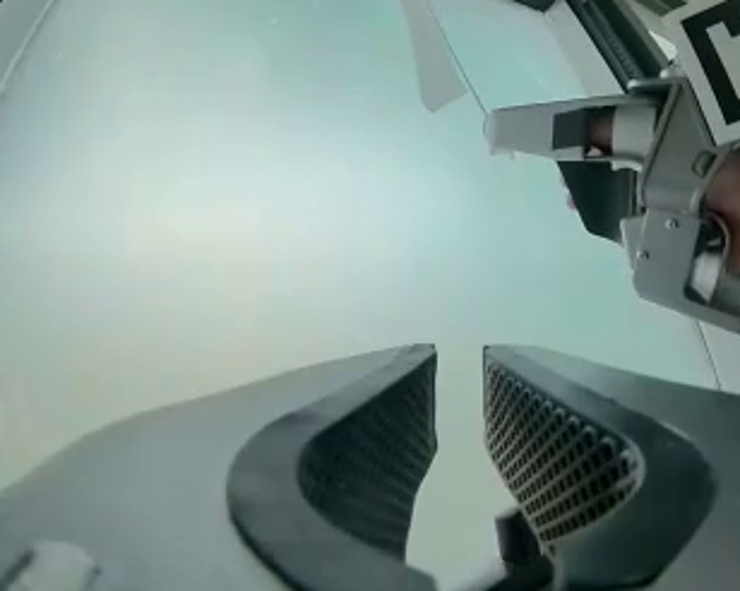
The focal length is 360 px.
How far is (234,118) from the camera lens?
10.84 inches

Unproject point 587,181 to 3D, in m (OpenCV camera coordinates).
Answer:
(0.124, -0.060, 0.176)

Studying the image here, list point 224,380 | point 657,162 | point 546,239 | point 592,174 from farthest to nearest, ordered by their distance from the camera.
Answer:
point 546,239 → point 224,380 → point 592,174 → point 657,162

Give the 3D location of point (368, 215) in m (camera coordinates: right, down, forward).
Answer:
(-0.002, -0.064, 0.291)

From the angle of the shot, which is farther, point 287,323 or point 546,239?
point 546,239

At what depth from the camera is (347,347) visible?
264 millimetres

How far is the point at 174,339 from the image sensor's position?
0.235 m

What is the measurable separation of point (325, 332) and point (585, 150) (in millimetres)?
202

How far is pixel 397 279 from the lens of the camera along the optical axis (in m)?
0.286

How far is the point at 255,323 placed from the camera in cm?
25.2

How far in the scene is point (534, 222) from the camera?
341 millimetres

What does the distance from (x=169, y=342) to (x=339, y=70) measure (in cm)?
28.0

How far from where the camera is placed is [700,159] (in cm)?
10.8

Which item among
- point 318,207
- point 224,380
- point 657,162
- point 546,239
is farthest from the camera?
point 546,239

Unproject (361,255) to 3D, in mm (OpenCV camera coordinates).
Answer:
(-7, -30, 282)

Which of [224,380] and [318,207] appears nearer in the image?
[224,380]

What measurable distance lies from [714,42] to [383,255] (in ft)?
0.825

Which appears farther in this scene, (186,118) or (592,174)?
(186,118)

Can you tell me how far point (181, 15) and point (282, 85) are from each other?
136 mm

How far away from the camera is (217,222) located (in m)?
0.257

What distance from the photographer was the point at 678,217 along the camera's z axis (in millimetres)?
122

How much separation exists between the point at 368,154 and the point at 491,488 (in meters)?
0.286

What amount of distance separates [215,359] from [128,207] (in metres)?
0.119
